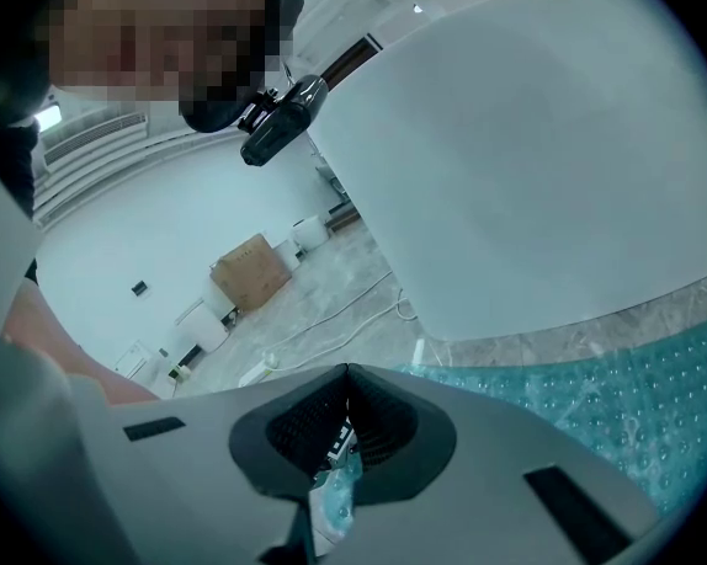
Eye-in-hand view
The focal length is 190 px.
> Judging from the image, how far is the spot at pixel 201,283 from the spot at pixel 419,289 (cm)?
258 centimetres
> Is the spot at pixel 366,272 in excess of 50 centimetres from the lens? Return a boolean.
true
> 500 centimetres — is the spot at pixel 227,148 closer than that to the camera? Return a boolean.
true
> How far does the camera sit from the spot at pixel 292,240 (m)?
3.05 metres
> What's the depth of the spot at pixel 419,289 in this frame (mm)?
384 millimetres
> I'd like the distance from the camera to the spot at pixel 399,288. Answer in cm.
73 centimetres
